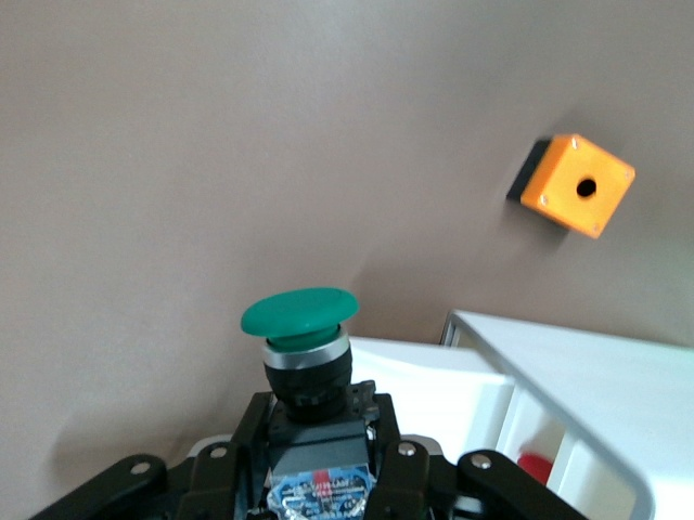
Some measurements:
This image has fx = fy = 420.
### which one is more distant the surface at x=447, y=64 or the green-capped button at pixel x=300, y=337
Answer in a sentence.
Measured from the camera, the farther of the surface at x=447, y=64 and the green-capped button at pixel x=300, y=337 is the surface at x=447, y=64.

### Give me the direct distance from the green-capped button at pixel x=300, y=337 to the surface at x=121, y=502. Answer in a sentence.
distance from the green-capped button at pixel x=300, y=337 to the surface at x=121, y=502 is roughly 0.061 m

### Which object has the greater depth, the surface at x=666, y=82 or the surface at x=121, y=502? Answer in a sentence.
Between the surface at x=666, y=82 and the surface at x=121, y=502, the greater distance from the camera belongs to the surface at x=666, y=82.

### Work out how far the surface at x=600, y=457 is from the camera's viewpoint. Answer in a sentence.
The surface at x=600, y=457 has a depth from the camera of 0.246 m.

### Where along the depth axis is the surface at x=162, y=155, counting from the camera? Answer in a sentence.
The camera sees the surface at x=162, y=155 at a depth of 0.405 m.

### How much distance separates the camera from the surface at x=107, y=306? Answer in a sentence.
Along the camera's viewing axis, the surface at x=107, y=306 is 0.435 m out.

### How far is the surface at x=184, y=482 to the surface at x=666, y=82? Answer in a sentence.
In the real scene, the surface at x=184, y=482 and the surface at x=666, y=82 are separated by 0.569 m, point to point.

